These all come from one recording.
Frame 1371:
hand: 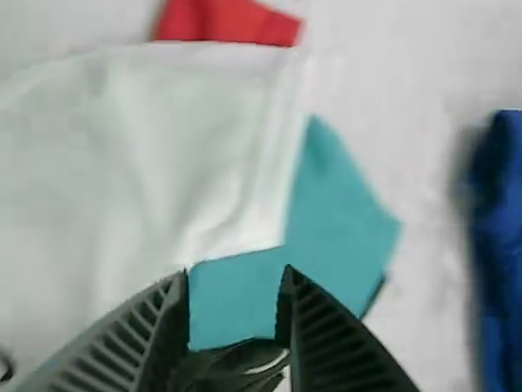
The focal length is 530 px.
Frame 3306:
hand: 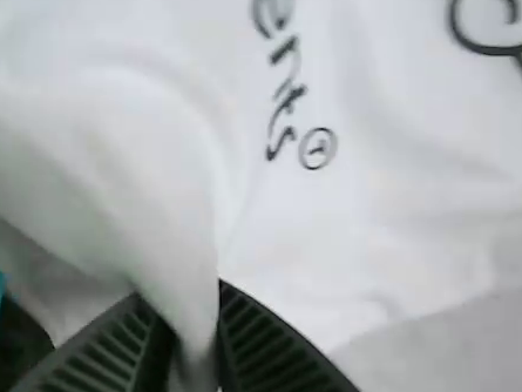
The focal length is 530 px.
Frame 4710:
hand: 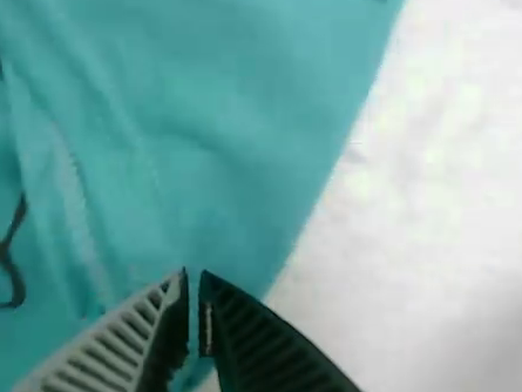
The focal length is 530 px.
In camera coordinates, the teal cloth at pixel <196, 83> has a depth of 13.5 centimetres.
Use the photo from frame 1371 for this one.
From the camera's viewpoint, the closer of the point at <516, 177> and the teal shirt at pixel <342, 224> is the teal shirt at pixel <342, 224>.
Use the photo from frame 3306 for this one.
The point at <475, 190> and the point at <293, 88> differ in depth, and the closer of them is the point at <293, 88>.
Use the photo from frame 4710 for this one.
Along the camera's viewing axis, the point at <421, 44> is 15.1 centimetres out.
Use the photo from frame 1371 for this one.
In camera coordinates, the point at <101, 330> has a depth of 10.4 centimetres.
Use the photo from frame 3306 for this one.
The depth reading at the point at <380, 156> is 18.3 centimetres.
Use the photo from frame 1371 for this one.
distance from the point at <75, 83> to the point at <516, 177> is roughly 22.0 centimetres
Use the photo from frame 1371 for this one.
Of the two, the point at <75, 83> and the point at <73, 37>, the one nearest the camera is the point at <75, 83>.
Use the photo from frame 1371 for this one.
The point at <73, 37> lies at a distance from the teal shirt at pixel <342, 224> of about 19.1 centimetres.
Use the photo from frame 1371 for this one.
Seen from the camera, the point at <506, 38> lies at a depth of 27.6 centimetres.
